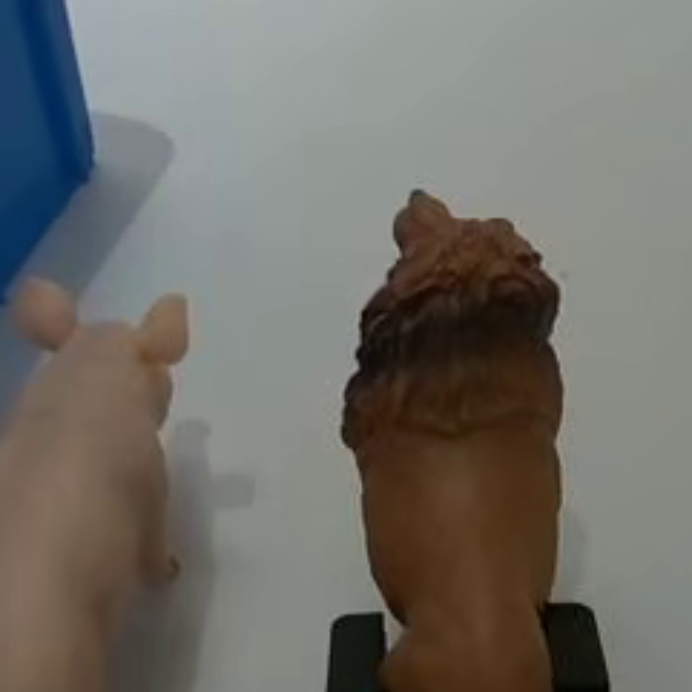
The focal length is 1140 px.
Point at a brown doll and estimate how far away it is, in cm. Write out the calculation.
Location: (452, 414)
Edges: (366, 535), (558, 535)
Apparent span = 558 - 366 = 192 px
Actual span ~ 2.8 cm
Depth = focal length * actual span / apparent span = 1140 * 2.8 / 192 = 16.6 cm
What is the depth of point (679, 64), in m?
0.34
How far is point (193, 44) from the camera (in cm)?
34.3
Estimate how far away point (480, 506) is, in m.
0.16
